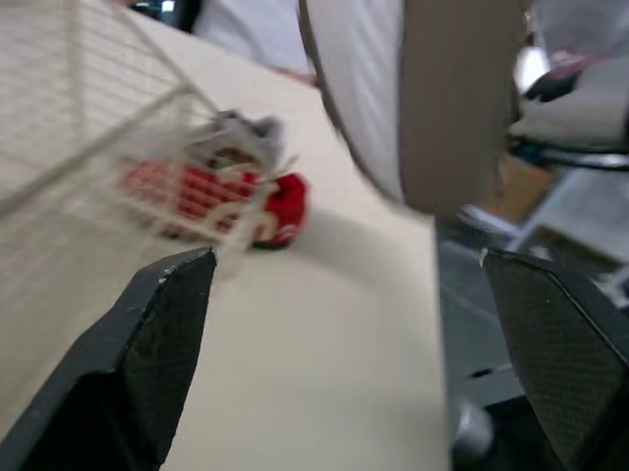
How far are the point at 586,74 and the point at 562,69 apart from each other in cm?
2.0

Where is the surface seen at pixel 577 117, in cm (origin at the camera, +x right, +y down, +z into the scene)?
(20.5, -9.1, 30.4)

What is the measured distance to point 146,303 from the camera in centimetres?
6.5

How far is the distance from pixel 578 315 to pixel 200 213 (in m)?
0.29

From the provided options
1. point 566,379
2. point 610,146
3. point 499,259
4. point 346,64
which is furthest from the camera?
point 610,146

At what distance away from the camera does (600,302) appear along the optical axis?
67 mm

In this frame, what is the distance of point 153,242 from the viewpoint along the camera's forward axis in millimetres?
322

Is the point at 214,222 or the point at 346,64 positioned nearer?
the point at 346,64

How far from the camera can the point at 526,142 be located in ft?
1.10

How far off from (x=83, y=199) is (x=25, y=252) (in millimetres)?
59

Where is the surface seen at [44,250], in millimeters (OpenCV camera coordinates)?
(-205, 14, 288)

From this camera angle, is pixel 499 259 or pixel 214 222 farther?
pixel 214 222

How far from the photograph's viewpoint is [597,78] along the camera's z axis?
0.989 feet

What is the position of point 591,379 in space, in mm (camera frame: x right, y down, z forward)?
(45, 25, 63)

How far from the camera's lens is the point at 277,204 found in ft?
1.09

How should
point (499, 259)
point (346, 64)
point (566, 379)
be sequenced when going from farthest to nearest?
point (346, 64), point (499, 259), point (566, 379)

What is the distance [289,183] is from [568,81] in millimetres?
245

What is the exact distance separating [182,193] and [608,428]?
0.960 feet

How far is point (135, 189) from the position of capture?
12.17 inches

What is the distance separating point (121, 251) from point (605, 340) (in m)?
0.32

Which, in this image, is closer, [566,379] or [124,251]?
[566,379]

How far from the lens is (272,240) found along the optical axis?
13.72 inches

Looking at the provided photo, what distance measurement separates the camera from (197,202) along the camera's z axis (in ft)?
1.03
